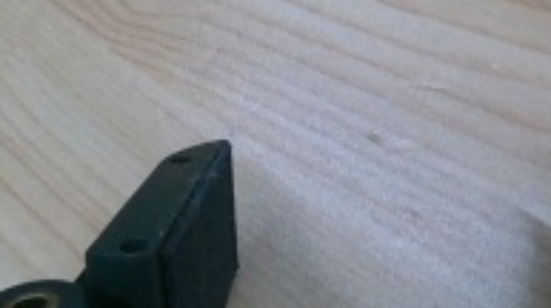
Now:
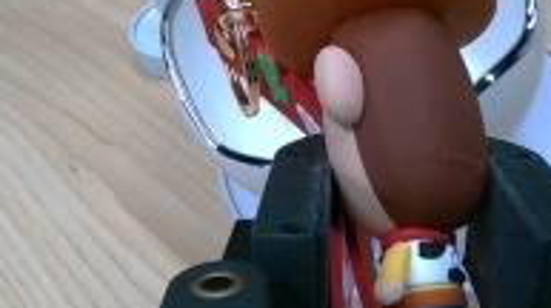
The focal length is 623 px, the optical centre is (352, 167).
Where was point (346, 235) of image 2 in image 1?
moved
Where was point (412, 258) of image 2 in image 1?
moved
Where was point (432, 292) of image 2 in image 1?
moved
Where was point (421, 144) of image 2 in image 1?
moved
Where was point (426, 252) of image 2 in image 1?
moved
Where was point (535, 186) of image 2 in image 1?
on the gripper
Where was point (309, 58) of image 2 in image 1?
out of view
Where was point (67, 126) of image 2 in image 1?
out of view
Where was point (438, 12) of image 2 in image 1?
moved
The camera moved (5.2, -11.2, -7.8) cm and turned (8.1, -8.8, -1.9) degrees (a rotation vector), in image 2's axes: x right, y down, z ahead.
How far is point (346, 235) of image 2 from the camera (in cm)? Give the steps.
In image 1: it moved, so can't triangulate
Depth ≈ 10.3 cm
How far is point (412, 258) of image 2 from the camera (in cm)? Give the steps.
In image 1: it moved, so can't triangulate
Depth ≈ 8.7 cm
